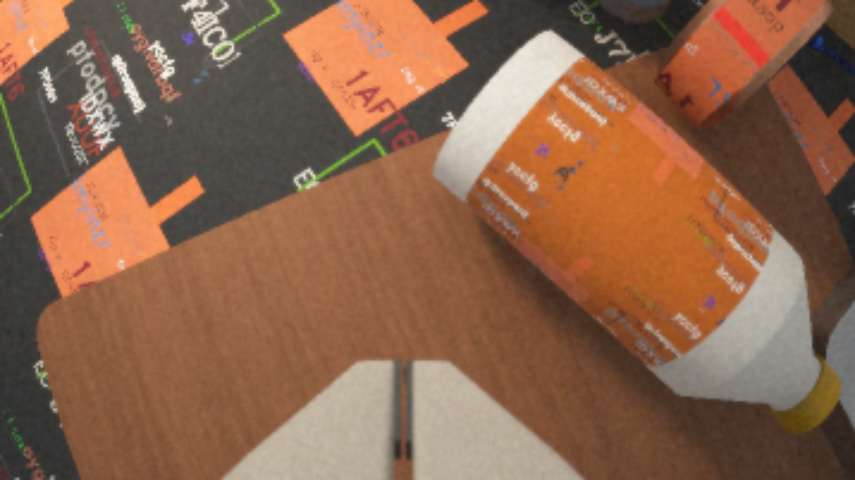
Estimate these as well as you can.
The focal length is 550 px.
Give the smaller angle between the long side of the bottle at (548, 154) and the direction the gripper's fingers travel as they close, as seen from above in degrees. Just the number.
43
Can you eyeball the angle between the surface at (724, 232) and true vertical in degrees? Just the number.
83
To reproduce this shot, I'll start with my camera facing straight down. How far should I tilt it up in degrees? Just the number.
11
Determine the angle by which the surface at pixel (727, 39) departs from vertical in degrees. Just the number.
38
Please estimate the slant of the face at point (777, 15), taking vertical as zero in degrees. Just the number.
66
